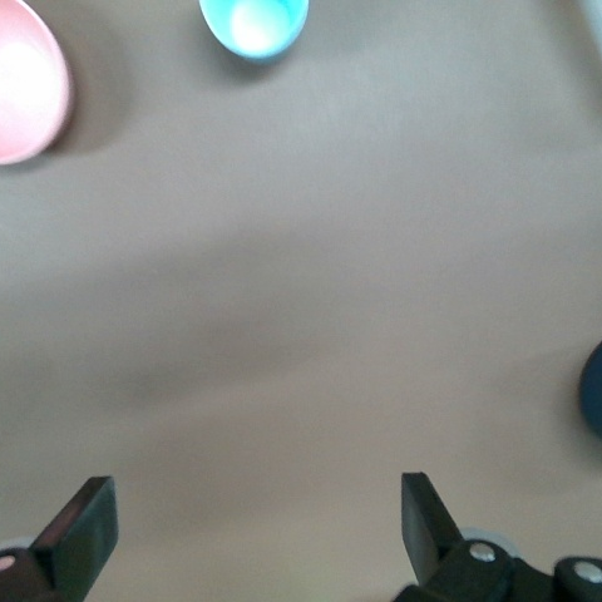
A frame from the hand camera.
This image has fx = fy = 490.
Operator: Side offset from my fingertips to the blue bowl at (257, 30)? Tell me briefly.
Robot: Best guess: 1.7 centimeters left.
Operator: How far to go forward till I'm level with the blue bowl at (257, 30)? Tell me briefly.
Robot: 28.6 centimeters ahead.
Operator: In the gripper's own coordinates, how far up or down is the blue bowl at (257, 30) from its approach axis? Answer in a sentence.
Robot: The blue bowl at (257, 30) is 26.4 centimeters up.
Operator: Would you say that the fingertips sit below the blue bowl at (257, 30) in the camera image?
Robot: Yes.
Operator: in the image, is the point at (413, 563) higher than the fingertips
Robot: No.
